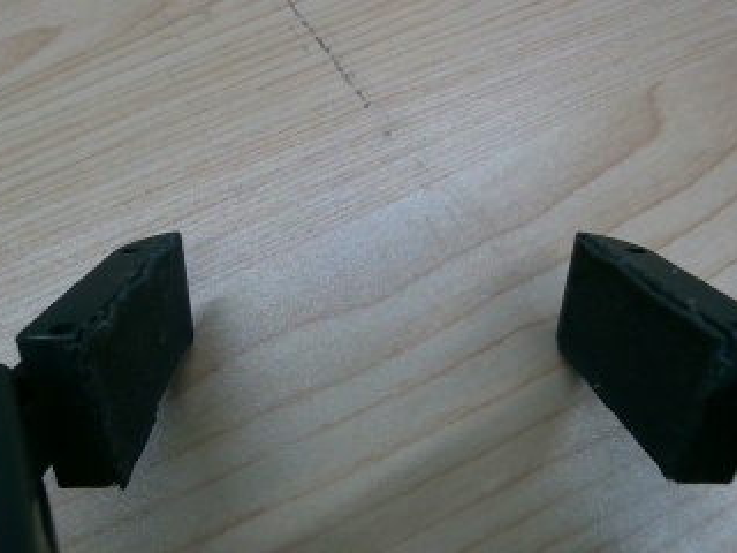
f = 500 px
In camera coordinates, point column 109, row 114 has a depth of 4.9 inches.
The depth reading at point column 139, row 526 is 3.5 inches.
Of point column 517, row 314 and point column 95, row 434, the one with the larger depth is point column 517, row 314.
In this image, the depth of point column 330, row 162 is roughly 4.8 inches.
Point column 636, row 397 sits 3.1 inches from the camera.
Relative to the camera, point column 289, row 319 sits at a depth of 4.2 inches.
